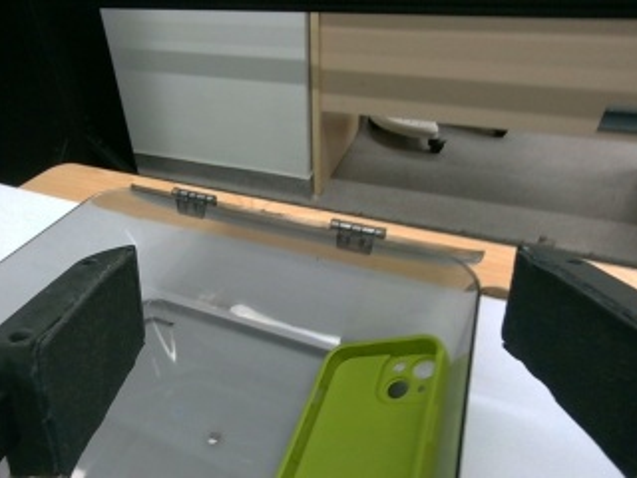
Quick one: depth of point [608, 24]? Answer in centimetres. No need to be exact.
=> 105 cm
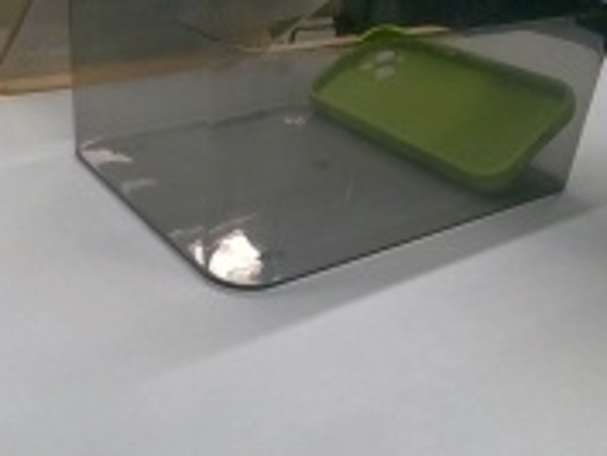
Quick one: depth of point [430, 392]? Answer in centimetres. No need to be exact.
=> 26 cm
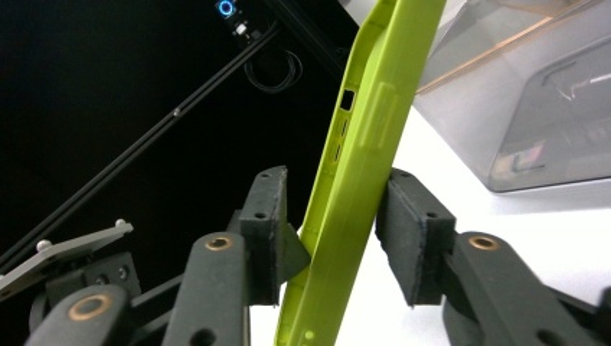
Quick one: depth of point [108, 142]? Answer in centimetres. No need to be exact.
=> 109 cm
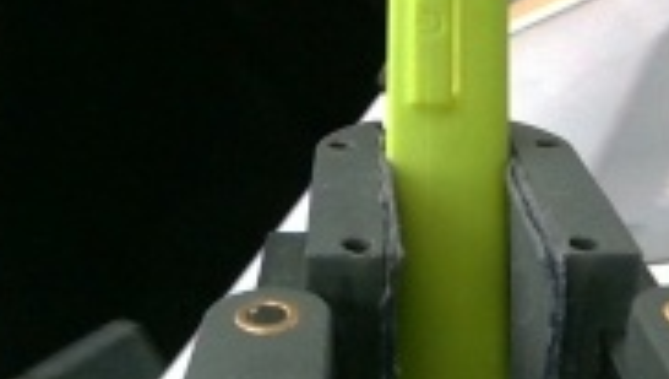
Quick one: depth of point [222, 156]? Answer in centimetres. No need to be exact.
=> 148 cm
